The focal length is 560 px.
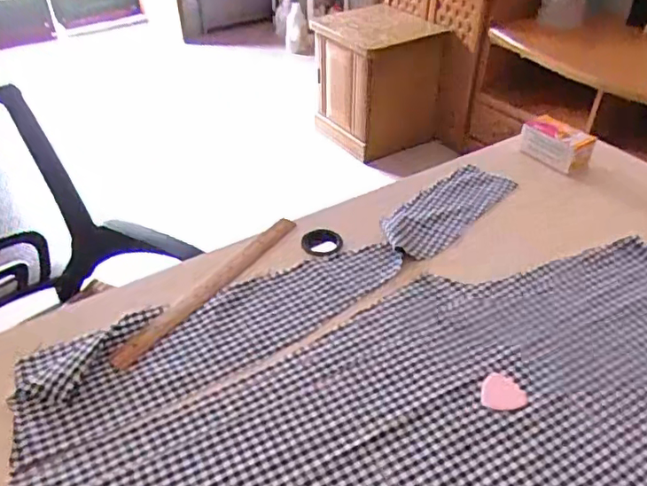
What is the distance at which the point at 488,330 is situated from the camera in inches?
26.01

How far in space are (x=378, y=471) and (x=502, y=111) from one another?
1722 mm

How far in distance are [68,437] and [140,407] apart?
0.072 meters

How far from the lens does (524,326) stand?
0.667 meters

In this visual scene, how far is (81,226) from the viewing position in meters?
1.094

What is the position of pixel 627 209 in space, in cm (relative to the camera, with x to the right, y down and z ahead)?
(48.2, -5.3, 88.1)

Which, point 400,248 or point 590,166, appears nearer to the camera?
point 400,248

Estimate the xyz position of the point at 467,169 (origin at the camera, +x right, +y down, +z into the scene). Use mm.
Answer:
(241, -123, 934)

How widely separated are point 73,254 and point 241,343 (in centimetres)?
63.7

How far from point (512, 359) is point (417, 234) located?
0.233m

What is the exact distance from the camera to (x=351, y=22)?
2008 mm

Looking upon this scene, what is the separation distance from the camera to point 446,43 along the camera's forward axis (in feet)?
7.110

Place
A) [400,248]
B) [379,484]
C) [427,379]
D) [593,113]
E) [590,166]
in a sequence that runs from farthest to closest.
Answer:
[593,113] > [590,166] > [400,248] > [427,379] > [379,484]

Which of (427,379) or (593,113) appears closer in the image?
(427,379)

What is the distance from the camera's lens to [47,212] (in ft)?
3.483

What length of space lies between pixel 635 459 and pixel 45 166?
0.993 m

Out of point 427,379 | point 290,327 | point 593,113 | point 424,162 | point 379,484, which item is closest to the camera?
point 379,484

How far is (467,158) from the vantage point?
96.8cm

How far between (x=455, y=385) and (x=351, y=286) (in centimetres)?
18.8

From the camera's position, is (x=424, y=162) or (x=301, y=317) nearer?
(x=301, y=317)

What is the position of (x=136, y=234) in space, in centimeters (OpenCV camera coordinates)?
(-37.4, -1.7, 111.1)

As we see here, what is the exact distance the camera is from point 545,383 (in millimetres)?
602

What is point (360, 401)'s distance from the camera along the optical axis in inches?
23.00
